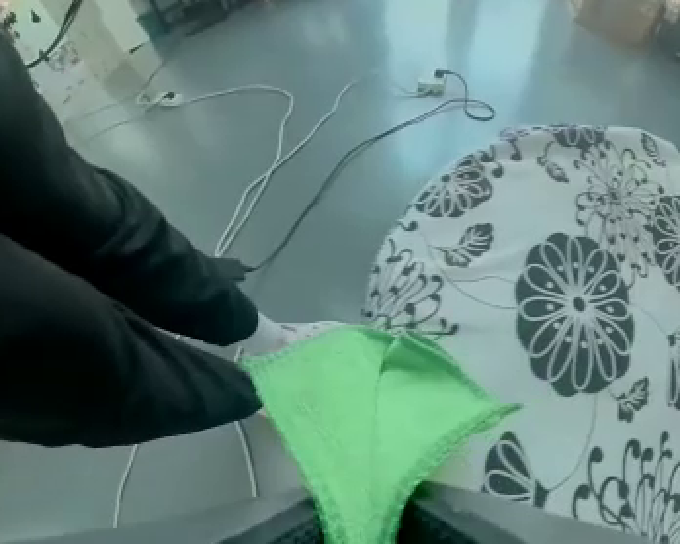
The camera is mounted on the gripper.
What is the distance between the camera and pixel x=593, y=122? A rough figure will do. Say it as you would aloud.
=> Eighty centimetres
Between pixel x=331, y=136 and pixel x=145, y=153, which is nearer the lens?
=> Pixel x=331, y=136
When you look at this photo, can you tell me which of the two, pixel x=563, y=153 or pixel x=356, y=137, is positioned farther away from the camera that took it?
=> Pixel x=356, y=137
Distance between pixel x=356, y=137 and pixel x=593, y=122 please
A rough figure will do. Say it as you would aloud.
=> Eighty-four centimetres
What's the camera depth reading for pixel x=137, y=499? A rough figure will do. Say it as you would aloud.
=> Fifty centimetres
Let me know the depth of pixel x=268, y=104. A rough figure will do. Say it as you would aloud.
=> One hundred eight centimetres
